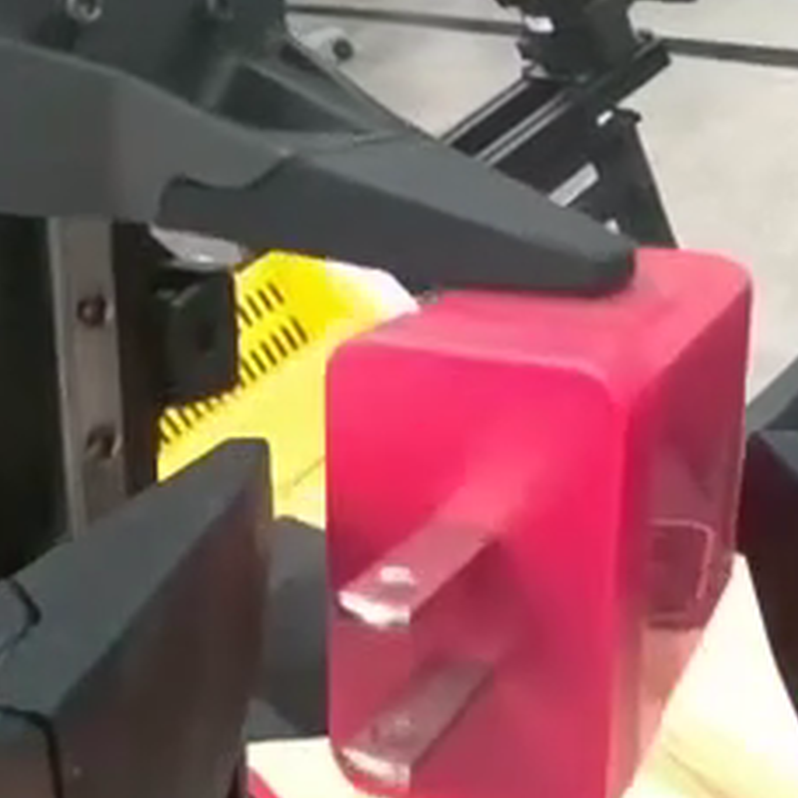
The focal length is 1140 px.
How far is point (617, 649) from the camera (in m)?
0.09
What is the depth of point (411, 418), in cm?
9.7
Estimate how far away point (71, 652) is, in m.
0.06
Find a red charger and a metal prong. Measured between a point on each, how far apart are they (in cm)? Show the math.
Red charger: pixel (530, 414), depth: about 9.3 cm
Metal prong: pixel (390, 747), depth: about 9.1 cm
Gap in the image plane: about 2.9 cm
Depth gap = 9.3 - 9.1 = 0.2 cm
Straight-line distance = sqrt(gap in the image plane^2 + depth gap^2) = sqrt(2.9^2 + 0.2^2) = 2.9 cm
